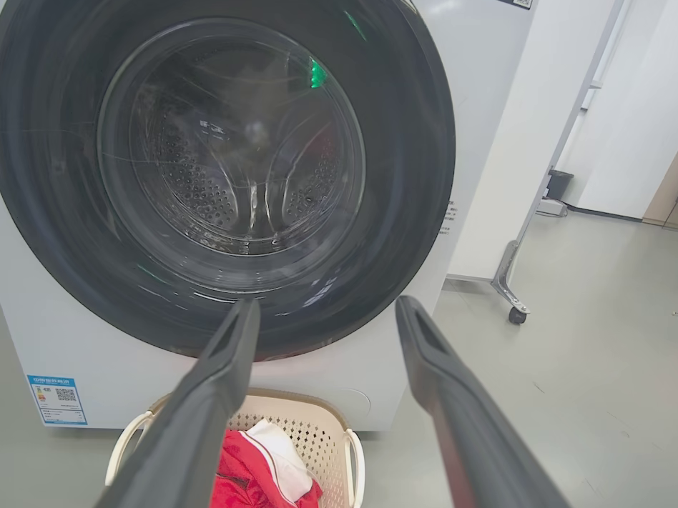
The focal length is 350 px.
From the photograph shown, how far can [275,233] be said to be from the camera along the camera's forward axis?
1.565 feet

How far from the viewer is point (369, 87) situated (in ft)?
1.140

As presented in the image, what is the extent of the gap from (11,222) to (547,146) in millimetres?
1202

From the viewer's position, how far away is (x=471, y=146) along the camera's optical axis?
432 millimetres

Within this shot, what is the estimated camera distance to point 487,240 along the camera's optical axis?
3.776 feet

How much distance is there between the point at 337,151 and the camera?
417 millimetres

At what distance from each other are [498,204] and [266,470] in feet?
3.232

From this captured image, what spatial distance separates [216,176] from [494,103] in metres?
0.347

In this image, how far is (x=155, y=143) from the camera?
418mm

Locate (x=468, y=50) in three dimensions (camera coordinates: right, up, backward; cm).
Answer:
(13.8, 21.7, -38.1)

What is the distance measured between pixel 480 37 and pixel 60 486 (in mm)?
762

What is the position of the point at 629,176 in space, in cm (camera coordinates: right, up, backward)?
(205.6, 54.8, -251.7)

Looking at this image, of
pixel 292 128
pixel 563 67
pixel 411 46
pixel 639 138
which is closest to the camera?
pixel 411 46

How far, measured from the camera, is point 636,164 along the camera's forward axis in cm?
248.6

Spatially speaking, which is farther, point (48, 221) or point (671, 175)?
point (671, 175)

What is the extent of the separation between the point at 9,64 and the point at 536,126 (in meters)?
1.117

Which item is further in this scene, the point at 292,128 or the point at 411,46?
the point at 292,128

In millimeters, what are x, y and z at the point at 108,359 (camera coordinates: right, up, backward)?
(-323, -148, -462)

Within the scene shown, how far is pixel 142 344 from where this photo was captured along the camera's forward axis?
463 millimetres

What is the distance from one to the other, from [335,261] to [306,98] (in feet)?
0.636

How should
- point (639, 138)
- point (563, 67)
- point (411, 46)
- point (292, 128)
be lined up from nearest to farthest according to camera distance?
point (411, 46) → point (292, 128) → point (563, 67) → point (639, 138)

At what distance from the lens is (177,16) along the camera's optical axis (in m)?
0.321

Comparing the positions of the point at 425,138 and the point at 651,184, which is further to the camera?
the point at 651,184
